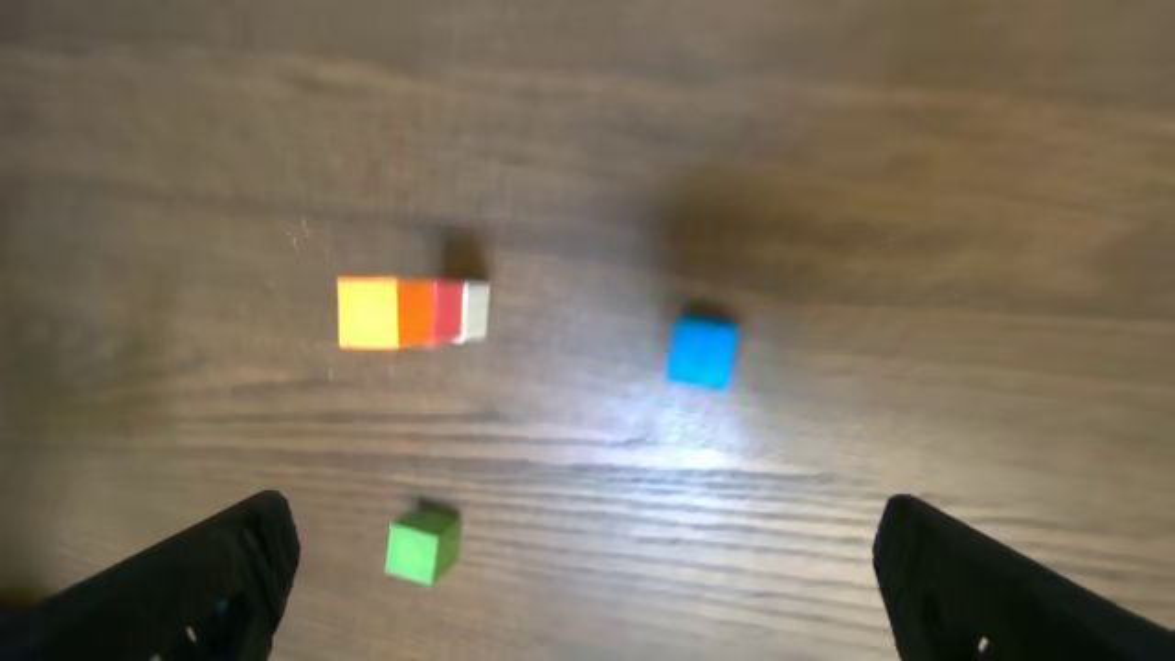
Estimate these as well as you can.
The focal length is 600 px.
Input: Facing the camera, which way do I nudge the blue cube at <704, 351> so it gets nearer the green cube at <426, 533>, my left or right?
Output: right
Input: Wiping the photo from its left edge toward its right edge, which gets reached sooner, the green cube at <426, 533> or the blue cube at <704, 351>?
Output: the green cube
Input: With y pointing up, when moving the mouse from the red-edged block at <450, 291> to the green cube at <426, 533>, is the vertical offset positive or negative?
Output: negative
